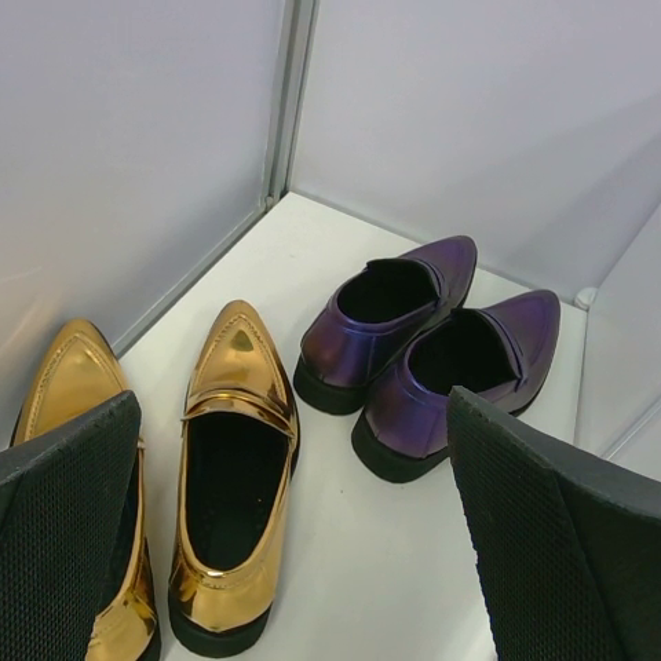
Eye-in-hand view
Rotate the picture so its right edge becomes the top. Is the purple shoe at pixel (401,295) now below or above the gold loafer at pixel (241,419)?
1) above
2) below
1) above
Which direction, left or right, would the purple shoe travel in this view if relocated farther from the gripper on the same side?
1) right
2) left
1) right
